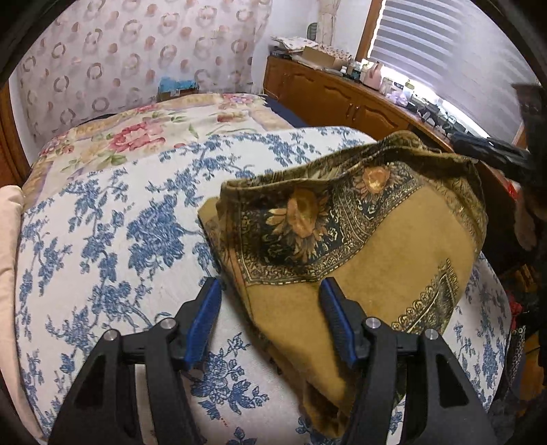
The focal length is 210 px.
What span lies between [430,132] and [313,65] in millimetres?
1019

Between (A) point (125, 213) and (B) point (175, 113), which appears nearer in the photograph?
(A) point (125, 213)

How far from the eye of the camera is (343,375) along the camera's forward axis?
7.5 centimetres

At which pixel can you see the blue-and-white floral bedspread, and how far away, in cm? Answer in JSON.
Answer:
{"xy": [112, 239], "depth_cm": 13.2}

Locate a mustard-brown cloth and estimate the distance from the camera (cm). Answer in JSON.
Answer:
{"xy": [393, 246], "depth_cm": 13.1}

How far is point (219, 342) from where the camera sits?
106 mm

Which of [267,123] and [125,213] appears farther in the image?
[267,123]

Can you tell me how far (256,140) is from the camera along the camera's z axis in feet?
0.828

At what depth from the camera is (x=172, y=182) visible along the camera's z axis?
0.180m

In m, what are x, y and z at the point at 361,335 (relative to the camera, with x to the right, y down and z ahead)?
(0.036, 0.043, 0.070)

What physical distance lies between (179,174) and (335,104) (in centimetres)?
145.9

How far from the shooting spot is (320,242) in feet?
0.443

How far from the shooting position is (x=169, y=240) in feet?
0.468

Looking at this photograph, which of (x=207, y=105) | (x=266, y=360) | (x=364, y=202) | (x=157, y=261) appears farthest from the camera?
(x=207, y=105)

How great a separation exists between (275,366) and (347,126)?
4.896 feet

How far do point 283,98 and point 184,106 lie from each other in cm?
110.4

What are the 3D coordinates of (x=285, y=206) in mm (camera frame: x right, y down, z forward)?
(9, -12, 125)

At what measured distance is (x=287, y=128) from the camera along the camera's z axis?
0.924 m

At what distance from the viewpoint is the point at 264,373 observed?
0.324ft
